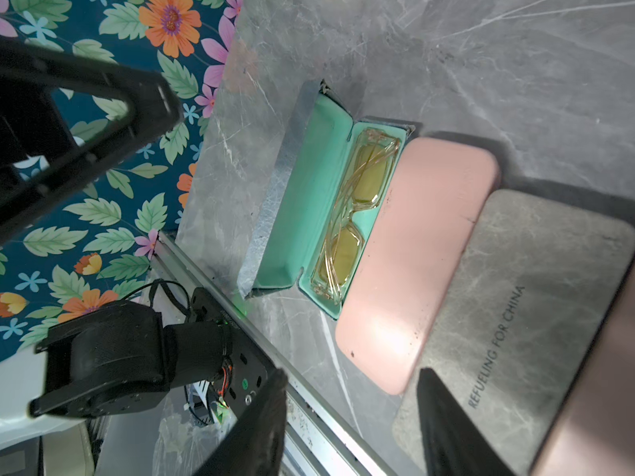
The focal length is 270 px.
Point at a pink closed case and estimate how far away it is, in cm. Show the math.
Pixel: (405, 262)
Endpoints: (360, 369), (459, 144)
Apparent size = sqrt((459 - 360)^2 + (369 - 144)^2) = 246 px
Physical size ≈ 15.8 cm
Distance = focal length * physical size / apparent size = 270 * 15.8 / 246 = 17.3 cm
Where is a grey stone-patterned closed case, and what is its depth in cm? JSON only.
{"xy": [522, 311], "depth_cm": 13.9}
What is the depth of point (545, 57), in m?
0.176
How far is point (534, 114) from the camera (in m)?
0.175
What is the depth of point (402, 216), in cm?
18.9
